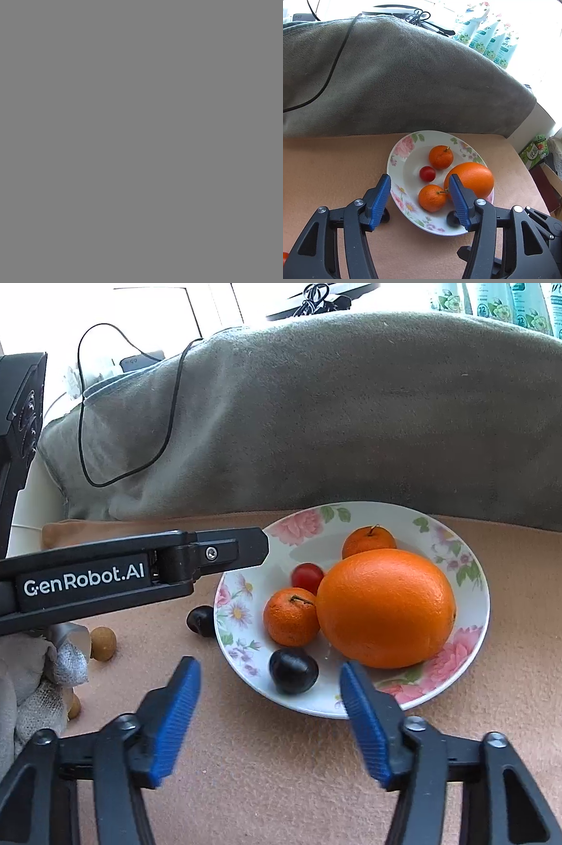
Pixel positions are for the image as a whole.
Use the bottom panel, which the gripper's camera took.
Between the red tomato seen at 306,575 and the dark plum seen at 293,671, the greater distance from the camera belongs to the red tomato.
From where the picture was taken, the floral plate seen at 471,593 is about 152 mm away.
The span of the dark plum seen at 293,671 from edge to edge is 25 mm.
